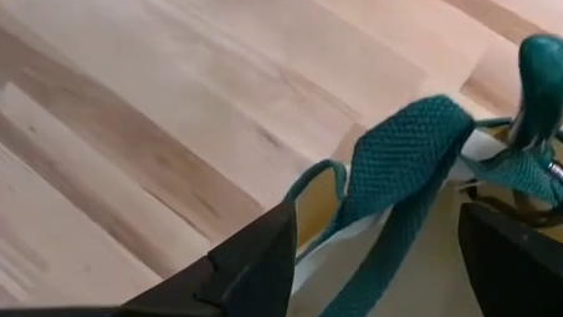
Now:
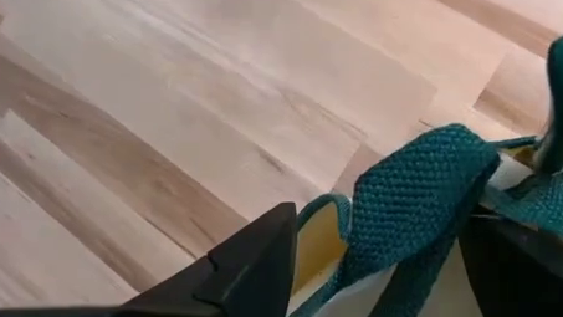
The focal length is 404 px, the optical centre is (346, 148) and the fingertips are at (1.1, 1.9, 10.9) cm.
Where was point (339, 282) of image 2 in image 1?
[338, 223]
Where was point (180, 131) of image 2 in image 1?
[183, 107]
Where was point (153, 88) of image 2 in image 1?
[156, 66]
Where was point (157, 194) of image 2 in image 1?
[160, 168]
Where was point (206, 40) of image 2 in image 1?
[209, 21]
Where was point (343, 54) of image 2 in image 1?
[339, 38]
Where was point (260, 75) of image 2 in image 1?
[260, 55]
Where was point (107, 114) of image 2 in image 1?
[109, 90]
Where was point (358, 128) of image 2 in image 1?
[352, 109]
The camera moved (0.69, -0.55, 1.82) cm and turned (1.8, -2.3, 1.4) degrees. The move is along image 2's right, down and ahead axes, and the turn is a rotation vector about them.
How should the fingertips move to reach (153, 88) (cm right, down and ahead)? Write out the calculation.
In image 1: (156, 66)
Lens distortion: small
Without the rotation = (156, 66) rotated by (-1.8, 2.3, -1.4) degrees = (175, 85)
Parallax in x = 175 - 153 = 22 px
Pixels from centre = 175 - 346 = -171 px
Depth = (focal length · move right - pixels from centre · move ahead) / parallax = (404 · 0.69 - (-171) · 1.82) / 22 = (278.76 - (-311.22)) / 22 = 589.98 / 22 = 26.8 cm
Right of the camera = (x - centre x) · depth / focal length = (153 - 346) · 26.8 / 404 = -12.8 cm
Down from the camera = (y - centre y) · depth / focal length = (88 - 148) · 26.8 / 404 = -4.0 cm
From the fingertips = (right, down, depth) - fingertips = (-12.8, -4.0, 26.8) - (1.1, 1.9, 10.9) = (-13.9, -5.9, 15.9) cm
Between the fingers? no
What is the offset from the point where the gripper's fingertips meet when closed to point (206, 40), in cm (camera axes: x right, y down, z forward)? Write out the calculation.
In image 1: (209, 21)
Lens distortion: small
Without the rotation = (209, 21) rotated by (-1.8, 2.3, -1.4) degrees = (225, 39)
Parallax in x = 225 - 206 = 19 px
Pixels from centre = 225 - 346 = -121 px
Depth = (focal length · move right - pixels from centre · move ahead) / parallax = (404 · 0.69 - (-121) · 1.82) / 19 = (278.76 - (-220.22)) / 19 = 498.98 / 19 = 26.3 cm
Right of the camera = (x - centre x) · depth / focal length = (206 - 346) · 26.3 / 404 = -9.1 cm
Down from the camera = (y - centre y) · depth / focal length = (40 - 148) · 26.3 / 404 = -7.0 cm
From the fingertips = (right, down, depth) - fingertips = (-9.1, -7.0, 26.3) - (1.1, 1.9, 10.9) = (-10.2, -8.9, 15.4) cm
Between the fingers? no
